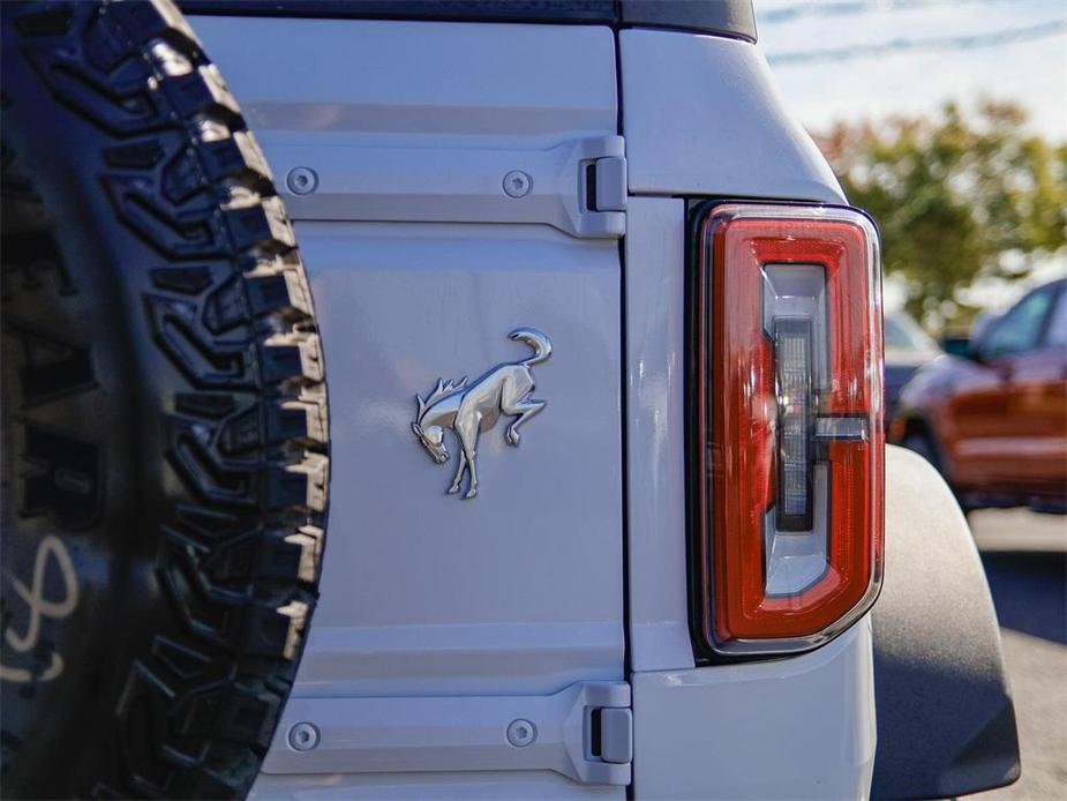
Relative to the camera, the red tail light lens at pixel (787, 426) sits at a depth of 1.47 m.
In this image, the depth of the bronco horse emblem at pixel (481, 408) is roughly 1.44 m.
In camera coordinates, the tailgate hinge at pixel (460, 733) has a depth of 1.45 m.
